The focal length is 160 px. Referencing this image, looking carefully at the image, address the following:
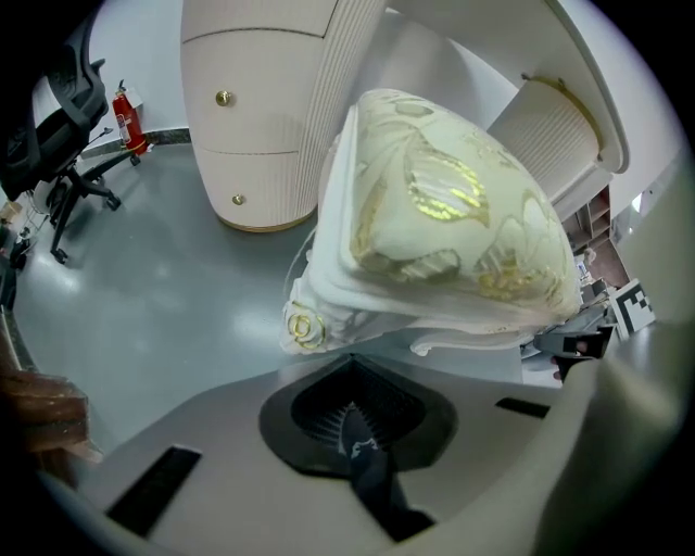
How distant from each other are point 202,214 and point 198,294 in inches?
10.61

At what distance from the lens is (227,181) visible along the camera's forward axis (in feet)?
0.89

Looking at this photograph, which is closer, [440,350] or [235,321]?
[235,321]

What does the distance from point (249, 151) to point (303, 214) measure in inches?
9.63

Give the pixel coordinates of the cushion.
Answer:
[457,228]

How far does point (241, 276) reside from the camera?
37.2 centimetres

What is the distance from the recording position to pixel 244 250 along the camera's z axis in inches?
15.83

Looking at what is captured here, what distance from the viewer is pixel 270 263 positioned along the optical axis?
412mm

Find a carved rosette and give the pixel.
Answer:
[304,325]

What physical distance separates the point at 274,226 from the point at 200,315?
0.977ft

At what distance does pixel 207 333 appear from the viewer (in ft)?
0.96

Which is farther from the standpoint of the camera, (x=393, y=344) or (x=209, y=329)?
(x=393, y=344)

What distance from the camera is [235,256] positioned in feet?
1.27

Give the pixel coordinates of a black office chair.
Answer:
[54, 130]

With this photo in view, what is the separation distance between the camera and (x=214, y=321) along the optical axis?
30.8cm

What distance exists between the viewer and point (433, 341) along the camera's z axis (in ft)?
1.22

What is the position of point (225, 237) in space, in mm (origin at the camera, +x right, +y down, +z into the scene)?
(-349, -111, 396)

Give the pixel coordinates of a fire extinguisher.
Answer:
(128,114)

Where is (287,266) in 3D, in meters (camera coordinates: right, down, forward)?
(-0.164, -0.026, 0.424)

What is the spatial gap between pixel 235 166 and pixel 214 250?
0.24 m
